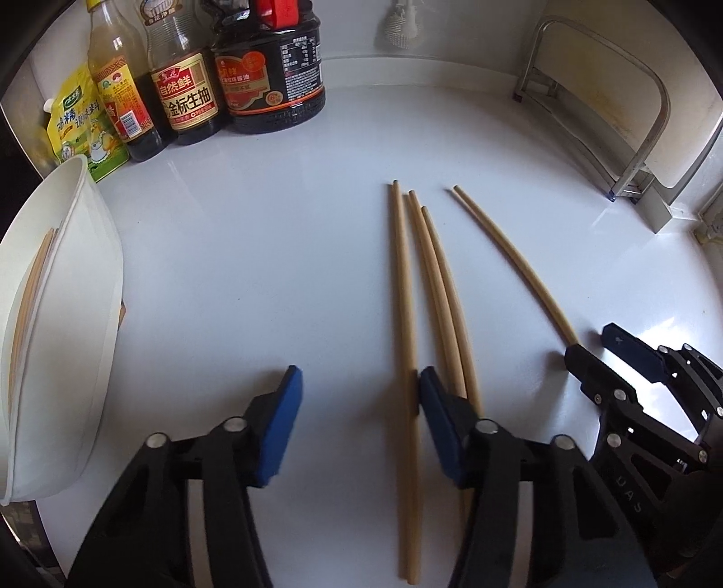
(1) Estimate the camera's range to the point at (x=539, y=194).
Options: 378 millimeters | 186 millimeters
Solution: 186 millimeters
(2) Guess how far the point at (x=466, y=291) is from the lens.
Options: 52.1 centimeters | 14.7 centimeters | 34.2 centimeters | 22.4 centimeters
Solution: 14.7 centimeters
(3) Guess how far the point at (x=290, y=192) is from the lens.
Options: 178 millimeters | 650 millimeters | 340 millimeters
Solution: 178 millimeters
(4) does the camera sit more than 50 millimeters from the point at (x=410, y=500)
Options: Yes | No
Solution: Yes
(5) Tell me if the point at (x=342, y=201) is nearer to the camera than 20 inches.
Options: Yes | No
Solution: Yes
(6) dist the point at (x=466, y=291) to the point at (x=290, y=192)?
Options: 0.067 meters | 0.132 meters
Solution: 0.132 meters
